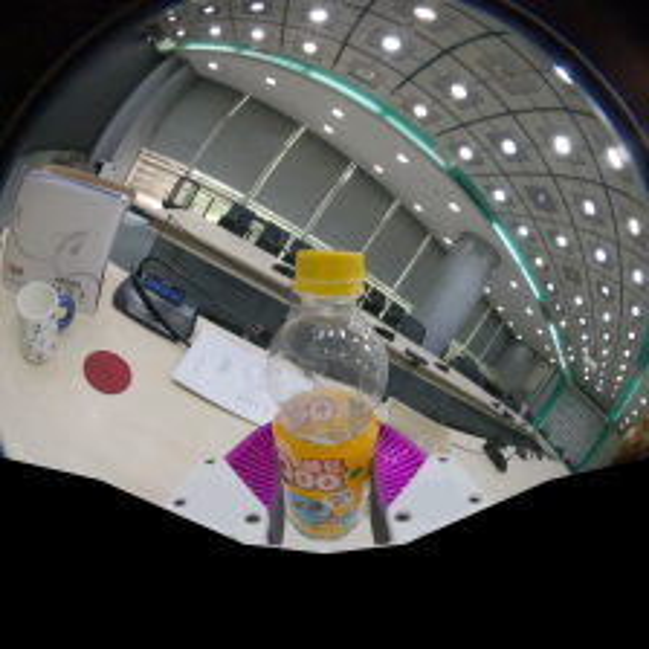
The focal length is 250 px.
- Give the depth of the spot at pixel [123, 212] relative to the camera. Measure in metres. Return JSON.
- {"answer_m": 0.279}
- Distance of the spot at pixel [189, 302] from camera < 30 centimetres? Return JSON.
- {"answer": false}
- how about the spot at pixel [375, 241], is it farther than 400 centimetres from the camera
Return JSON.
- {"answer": true}
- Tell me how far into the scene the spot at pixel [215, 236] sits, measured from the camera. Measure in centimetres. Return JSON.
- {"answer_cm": 166.6}
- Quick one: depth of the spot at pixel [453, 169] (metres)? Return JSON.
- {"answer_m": 2.675}
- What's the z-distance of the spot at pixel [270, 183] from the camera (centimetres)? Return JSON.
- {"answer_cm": 430.9}
